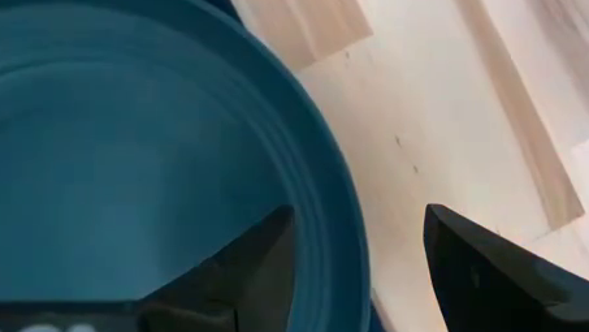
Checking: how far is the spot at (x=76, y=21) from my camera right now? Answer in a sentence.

The depth is 143 mm.

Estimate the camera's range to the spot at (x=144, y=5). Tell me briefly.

140 mm or so.

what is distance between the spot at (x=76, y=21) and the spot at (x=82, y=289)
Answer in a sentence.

It comes to 93 mm.

